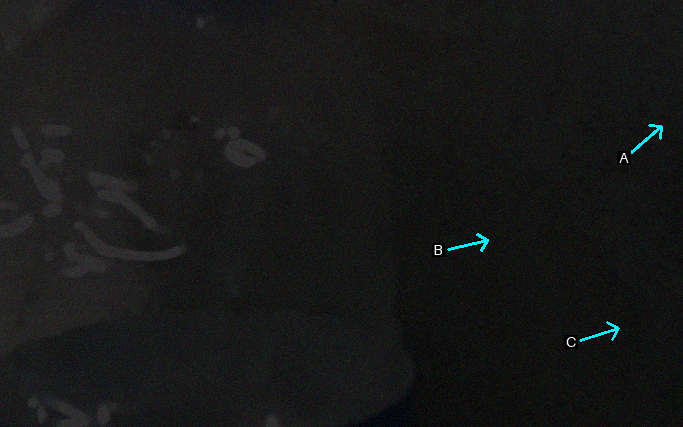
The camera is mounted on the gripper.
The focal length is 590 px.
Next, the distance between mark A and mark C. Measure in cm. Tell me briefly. The distance is about 2.9 cm.
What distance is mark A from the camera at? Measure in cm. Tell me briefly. About 10.1 cm.
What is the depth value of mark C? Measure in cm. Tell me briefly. I'd say 10.4 cm.
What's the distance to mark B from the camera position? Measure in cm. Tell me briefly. Depth: 10.3 cm.
